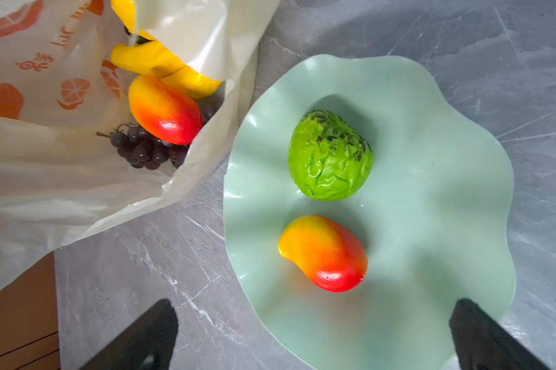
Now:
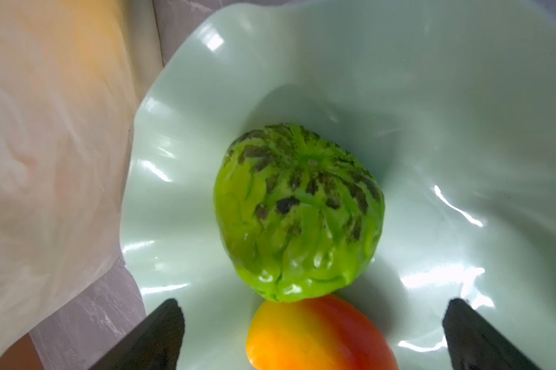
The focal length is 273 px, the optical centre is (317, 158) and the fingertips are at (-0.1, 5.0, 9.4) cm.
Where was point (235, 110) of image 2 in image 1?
[308, 100]
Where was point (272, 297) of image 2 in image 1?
[311, 190]
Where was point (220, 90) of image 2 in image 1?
[305, 89]
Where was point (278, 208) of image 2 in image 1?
[327, 138]
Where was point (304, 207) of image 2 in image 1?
[338, 140]
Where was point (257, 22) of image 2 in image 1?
[333, 62]
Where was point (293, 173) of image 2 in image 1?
[334, 129]
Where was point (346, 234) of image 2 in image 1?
[355, 156]
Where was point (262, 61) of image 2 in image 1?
[330, 80]
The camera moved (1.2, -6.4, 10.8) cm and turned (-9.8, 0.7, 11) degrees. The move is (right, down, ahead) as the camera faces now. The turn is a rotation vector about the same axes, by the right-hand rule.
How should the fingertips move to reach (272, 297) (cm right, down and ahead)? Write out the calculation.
Match in image 1: (311, 190)
Lens distortion: small
Corrected for the turn = (311, 190) rotated by (9.8, -0.7, -11) degrees = (309, 144)
Shift in y = 144 - 297 = -153 px
Pixels from centre = 144 - 158 = -14 px
Depth = (focal length * move down - pixels from centre * move ahead) / shift = (273 * (-6.4) - (-14) * 10.8) / (-153) = (-1747.2 - (-151.2)) / (-153) = -1596 / (-153) = 10.4 cm
Right of the camera: about -1.7 cm
Down from the camera: about 5.0 cm
Offset = (right, down, depth) - fingertips = (-1.7, 5.0, 10.4) - (-0.1, 5.0, 9.4) = (-1.6, 0.0, 1.0) cm
If I closed now, would that point be between the fingertips? maybe
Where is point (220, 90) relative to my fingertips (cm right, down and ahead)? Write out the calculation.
Match in image 1: (305, 89)
Lens distortion: small
Corrected for the turn = (305, 89) rotated by (9.8, -0.7, -11) degrees = (282, 41)
Shift in x = 282 - 220 = 62 px
Pixels from centre = 282 - 317 = -35 px
Depth = (focal length * move right - pixels from centre * move ahead) / shift = (273 * 1.2 - (-35) * 10.8) / 62 = (327.6 - (-378)) / 62 = 705.6 / 62 = 11.4 cm
Right of the camera: about -4.0 cm
Down from the camera: about -2.6 cm
Offset = (right, down, depth) - fingertips = (-4.0, -2.6, 11.4) - (-0.1, 5.0, 9.4) = (-3.9, -7.6, 2.0) cm
If I closed now, would that point be between the fingertips? no
